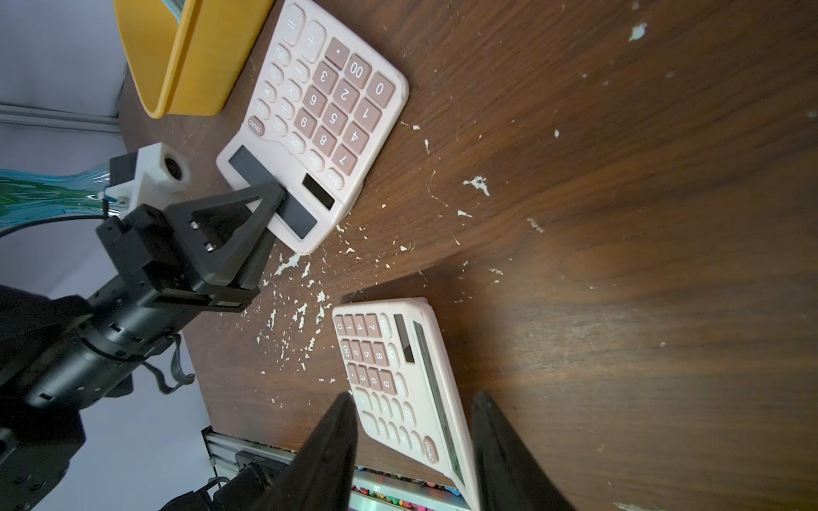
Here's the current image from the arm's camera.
How far should the end effector advance along its axis to be level with the yellow storage box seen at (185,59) (millimetres)? A rough figure will do.
237 mm

How far should the end effector advance along its axis to be level with the calculator seen at (330,93) (millimetres)? A rough figure will do.
171 mm

need to line up on the calculator seen at (330,93), how much each way
In millimetres, please. A rough figure will do.
left: 59 mm / up: 90 mm

Say whether the arm needs to shift left or right to align with the yellow storage box.
left

Along the tool's up/down axis, how far is the yellow storage box from the gripper's pointing line (millimetres)? A rough figure will do.
up: 116 mm

